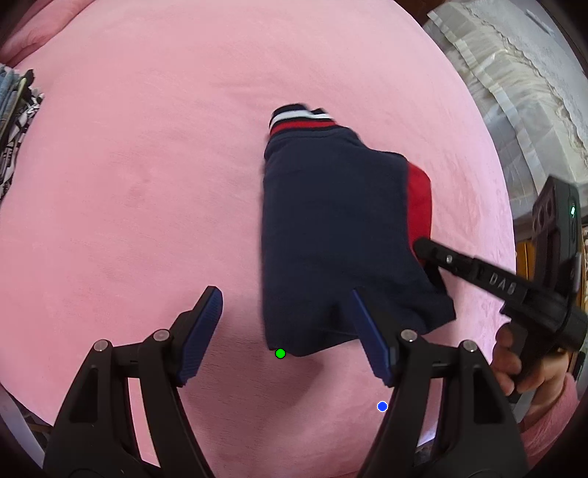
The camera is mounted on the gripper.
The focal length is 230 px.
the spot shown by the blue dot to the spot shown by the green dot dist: 0.12 m.
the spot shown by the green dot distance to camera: 0.16 m.
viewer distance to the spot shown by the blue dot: 0.17 m.
